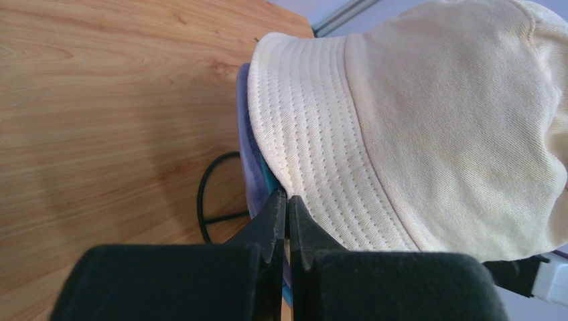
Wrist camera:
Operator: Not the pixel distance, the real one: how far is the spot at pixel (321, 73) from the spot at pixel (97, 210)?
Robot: 184 millimeters
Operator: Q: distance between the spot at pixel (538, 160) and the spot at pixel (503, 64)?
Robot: 48 millimeters
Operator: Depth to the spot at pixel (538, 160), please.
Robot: 131 millimeters
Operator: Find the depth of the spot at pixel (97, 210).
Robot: 207 millimeters
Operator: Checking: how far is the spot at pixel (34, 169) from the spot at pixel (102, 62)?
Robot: 109 millimeters
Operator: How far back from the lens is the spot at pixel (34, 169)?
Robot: 186 millimeters
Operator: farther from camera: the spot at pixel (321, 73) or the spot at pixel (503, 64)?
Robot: the spot at pixel (321, 73)
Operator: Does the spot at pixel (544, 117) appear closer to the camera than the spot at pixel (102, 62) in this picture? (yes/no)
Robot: yes
